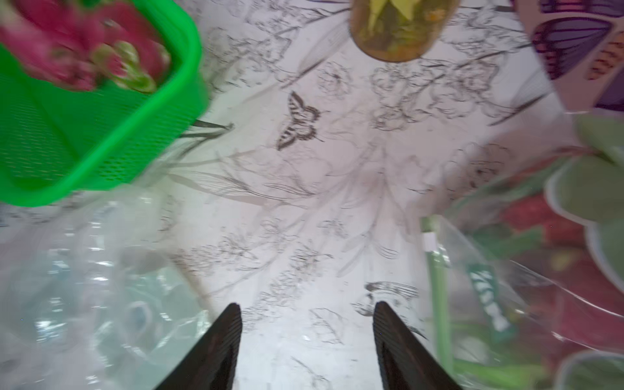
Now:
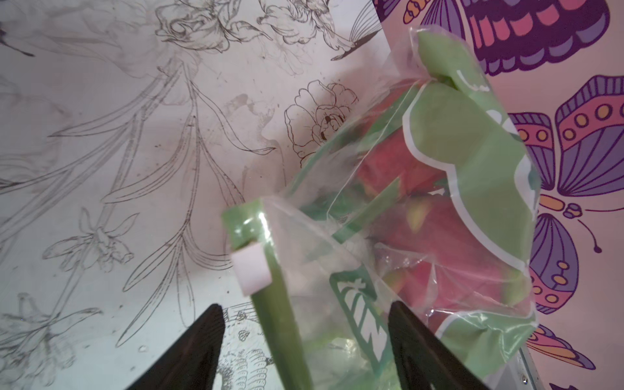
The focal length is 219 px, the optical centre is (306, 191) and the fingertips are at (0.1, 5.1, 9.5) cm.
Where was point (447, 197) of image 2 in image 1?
[584, 245]
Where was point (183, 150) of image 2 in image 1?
[376, 186]
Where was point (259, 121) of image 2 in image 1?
[422, 171]
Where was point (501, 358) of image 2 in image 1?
out of view
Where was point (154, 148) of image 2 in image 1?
[362, 184]
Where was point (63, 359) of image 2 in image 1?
[318, 272]
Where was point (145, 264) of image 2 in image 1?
[352, 242]
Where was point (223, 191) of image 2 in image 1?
[395, 212]
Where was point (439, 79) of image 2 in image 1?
[594, 152]
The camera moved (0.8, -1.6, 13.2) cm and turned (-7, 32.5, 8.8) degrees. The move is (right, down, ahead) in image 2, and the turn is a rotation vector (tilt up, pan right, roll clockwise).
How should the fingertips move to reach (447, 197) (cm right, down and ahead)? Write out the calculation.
Same point in image 1: (584, 245)
Lens distortion: small
Without the rotation = (584, 245) rotated by (7, -32.5, -8.8) degrees = (383, 183)
Parallax in x = 383 - 447 = -64 px
Pixels from centre = 383 - 306 = 77 px
Depth = (focal length × move right - pixels from centre × move ahead) / parallax = (219 × 0.8 - 77 × 13.2) / (-64) = (175.2 - 1016.4) / (-64) = -841.2 / (-64) = 13.1 cm
Right of the camera = (x - centre x) × depth / focal length = (447 - 306) × 13.1 / 219 = 8.4 cm
Down from the camera = (y - centre y) × depth / focal length = (197 - 191) × 13.1 / 219 = 0.4 cm
Offset = (right, down, depth) - fingertips = (8.4, 0.4, 13.1) - (0.1, 5.1, 9.5) = (8.3, -4.7, 3.6) cm
Is that point where the fingertips would close? no
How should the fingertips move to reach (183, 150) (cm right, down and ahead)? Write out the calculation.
Same point in image 1: (376, 186)
Lens distortion: small
Without the rotation = (376, 186) rotated by (7, -32.5, -8.8) degrees = (245, 158)
Parallax in x = 245 - 183 = 62 px
Pixels from centre = 245 - 306 = -61 px
Depth = (focal length × move right - pixels from centre × move ahead) / parallax = (219 × 0.8 - (-61) × 13.2) / 62 = (175.2 - (-805.2)) / 62 = 980.4 / 62 = 15.8 cm
Right of the camera ≈ -8.9 cm
Down from the camera ≈ -2.7 cm
Offset = (right, down, depth) - fingertips = (-8.9, -2.7, 15.8) - (0.1, 5.1, 9.5) = (-9.0, -7.8, 6.3) cm
Is that point where the fingertips would close? no
